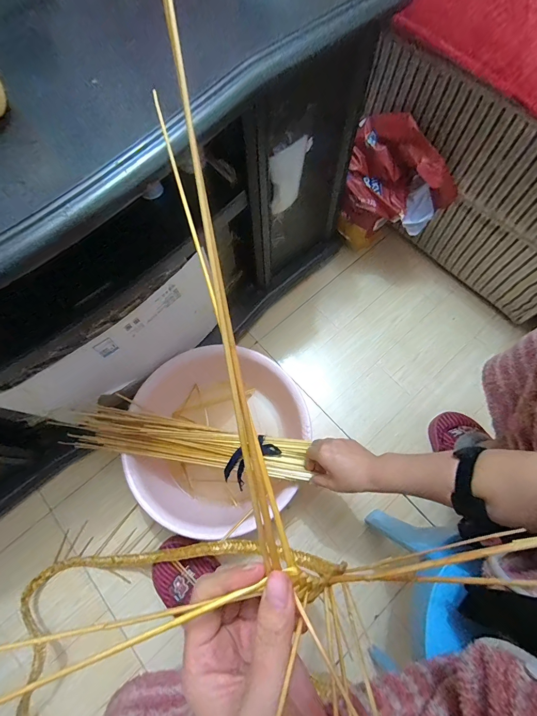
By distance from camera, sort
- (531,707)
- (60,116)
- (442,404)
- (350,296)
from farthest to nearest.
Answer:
(350,296) → (442,404) → (60,116) → (531,707)

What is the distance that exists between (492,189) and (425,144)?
0.510ft

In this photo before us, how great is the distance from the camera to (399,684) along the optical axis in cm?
37.8

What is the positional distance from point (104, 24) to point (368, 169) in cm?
52.7

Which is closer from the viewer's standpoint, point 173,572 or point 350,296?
point 173,572

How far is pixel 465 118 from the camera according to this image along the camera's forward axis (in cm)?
61.4

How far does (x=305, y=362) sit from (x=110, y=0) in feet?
2.296

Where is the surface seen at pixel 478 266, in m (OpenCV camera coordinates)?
(0.494, -0.214, 0.797)

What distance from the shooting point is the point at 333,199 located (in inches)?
29.93

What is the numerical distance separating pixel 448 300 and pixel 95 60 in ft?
2.831

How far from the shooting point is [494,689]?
283 mm

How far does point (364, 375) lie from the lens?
83.1 centimetres

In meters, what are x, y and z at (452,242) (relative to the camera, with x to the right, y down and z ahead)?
(0.439, -0.277, 0.812)

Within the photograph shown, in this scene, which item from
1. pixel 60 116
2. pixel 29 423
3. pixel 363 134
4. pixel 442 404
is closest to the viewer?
pixel 60 116

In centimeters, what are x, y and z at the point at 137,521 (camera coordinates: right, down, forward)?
(-28.4, 35.3, 73.2)

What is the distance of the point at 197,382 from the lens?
775 mm

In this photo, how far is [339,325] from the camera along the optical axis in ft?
2.859

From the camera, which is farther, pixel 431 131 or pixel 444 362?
pixel 444 362

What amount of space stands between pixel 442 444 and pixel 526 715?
18.87 inches

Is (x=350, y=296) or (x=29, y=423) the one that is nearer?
(x=29, y=423)

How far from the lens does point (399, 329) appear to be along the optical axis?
2.827 ft

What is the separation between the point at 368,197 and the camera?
2.429ft

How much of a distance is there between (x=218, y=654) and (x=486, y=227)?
33.04 inches
